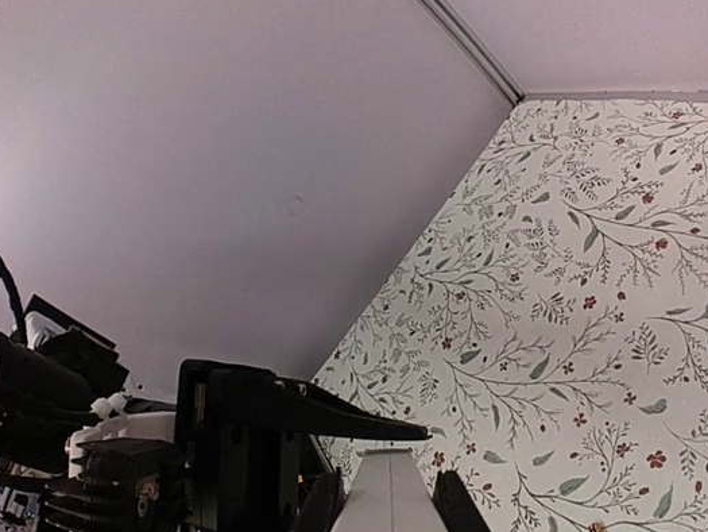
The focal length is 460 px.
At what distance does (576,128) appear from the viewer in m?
0.64

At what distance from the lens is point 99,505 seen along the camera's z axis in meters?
0.10

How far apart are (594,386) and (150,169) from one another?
0.68m

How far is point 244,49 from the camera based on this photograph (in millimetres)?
678

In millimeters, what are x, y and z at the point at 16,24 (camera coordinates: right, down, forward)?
(-544, -374, 528)

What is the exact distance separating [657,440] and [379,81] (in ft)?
2.28

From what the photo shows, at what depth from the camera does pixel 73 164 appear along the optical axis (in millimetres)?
627

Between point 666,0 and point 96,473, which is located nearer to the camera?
point 96,473

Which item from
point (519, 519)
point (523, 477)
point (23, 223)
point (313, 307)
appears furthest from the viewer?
point (313, 307)

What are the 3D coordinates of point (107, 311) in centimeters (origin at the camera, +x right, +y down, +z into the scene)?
(-41.8, 7.8, 70.4)

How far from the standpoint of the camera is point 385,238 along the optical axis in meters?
0.85

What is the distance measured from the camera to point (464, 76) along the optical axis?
828 mm

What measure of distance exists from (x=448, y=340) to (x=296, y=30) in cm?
55.0

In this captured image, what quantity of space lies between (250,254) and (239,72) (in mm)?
304

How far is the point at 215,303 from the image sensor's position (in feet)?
2.53

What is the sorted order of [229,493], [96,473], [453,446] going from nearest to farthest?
1. [96,473]
2. [229,493]
3. [453,446]

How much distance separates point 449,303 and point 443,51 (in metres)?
0.48

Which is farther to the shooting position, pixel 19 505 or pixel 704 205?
pixel 19 505

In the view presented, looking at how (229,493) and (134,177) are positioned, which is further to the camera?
(134,177)

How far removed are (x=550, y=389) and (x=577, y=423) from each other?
2.15 inches

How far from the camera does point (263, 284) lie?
2.607ft

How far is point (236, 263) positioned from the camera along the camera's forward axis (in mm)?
768

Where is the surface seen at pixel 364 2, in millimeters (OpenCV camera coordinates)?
(14, -465, 723)
